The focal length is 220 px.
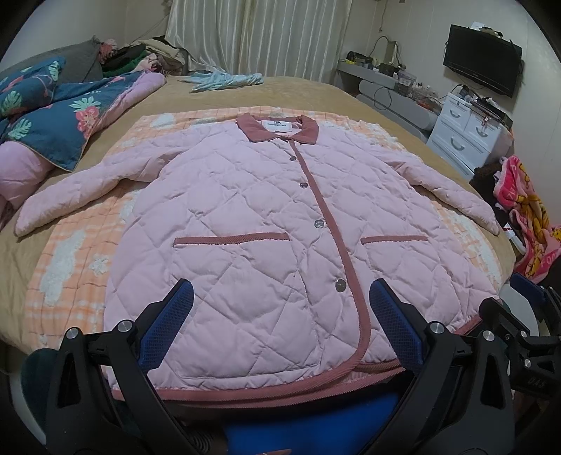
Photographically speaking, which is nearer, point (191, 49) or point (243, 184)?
point (243, 184)

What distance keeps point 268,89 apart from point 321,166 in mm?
966

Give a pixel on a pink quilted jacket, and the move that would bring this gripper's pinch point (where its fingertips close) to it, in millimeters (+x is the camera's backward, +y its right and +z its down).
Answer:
(267, 224), offset (-164, -18, -33)

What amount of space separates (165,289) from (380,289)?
0.663 ft

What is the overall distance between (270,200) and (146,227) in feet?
0.625

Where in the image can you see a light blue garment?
[224, 79]

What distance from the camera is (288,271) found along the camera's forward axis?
24.3cm

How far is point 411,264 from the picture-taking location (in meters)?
0.268

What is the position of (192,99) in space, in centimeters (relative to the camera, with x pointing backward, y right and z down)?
(-84.1, -41.6, -58.7)

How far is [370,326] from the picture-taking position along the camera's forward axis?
0.199 meters

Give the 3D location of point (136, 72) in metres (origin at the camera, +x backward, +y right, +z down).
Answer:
(-0.898, -0.921, -0.968)

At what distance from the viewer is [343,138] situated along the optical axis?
21.55 inches

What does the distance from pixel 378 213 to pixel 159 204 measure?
1.177ft

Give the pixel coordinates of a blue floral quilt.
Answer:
(60,116)

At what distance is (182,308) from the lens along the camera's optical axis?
0.094 metres

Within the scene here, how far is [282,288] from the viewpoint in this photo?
0.747 ft

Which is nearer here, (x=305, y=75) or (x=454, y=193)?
(x=454, y=193)

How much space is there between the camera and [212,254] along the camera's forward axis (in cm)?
23.8

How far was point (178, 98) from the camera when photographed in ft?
2.848

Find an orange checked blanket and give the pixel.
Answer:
[67, 259]

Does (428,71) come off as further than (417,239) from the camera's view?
Yes
